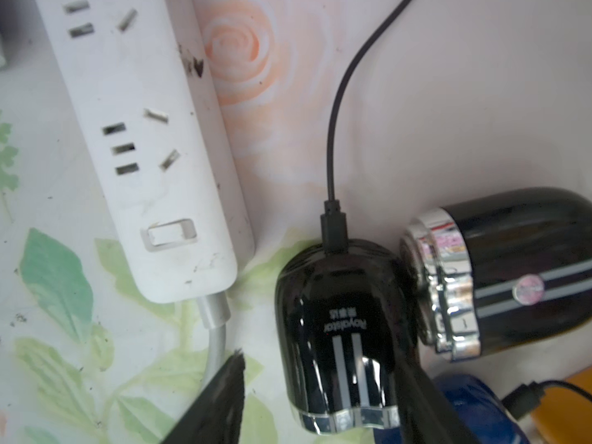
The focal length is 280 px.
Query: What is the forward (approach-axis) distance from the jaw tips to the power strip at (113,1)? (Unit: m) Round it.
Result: 0.04 meters
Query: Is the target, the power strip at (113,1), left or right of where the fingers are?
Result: left
